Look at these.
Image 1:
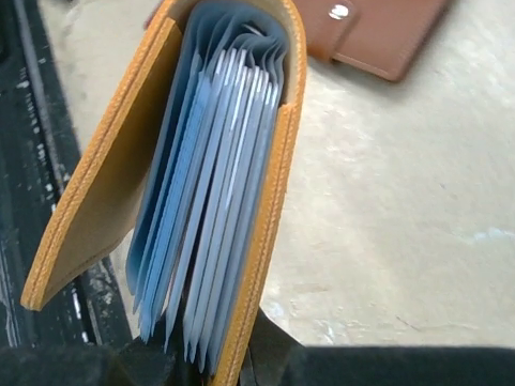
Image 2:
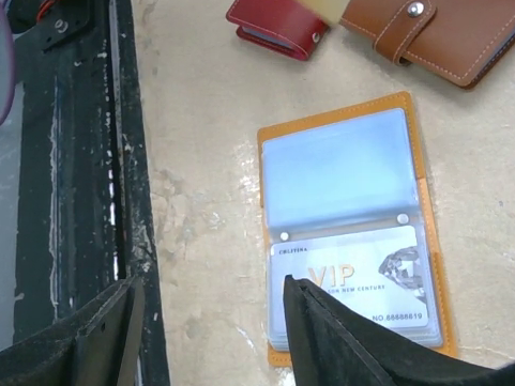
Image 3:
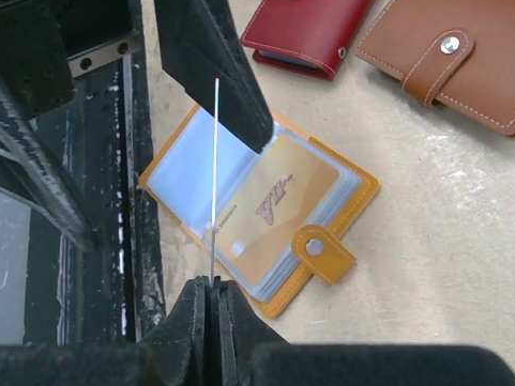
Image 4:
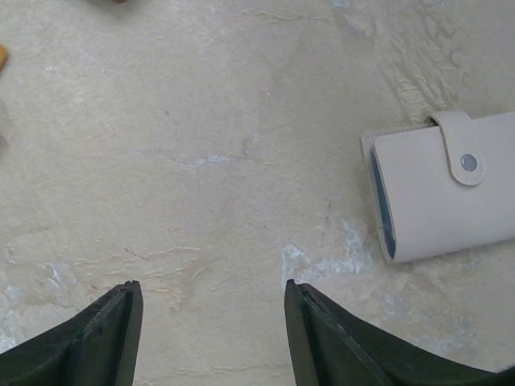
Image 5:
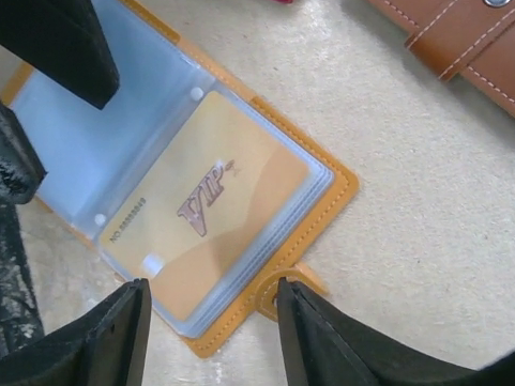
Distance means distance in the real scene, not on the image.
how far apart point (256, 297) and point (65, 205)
About 9.7 cm apart.
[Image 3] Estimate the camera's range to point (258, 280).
Approximately 27.9 cm.
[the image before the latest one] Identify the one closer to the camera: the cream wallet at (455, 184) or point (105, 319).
Should be point (105, 319).
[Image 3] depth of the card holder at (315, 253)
Looks like 24.6 cm.
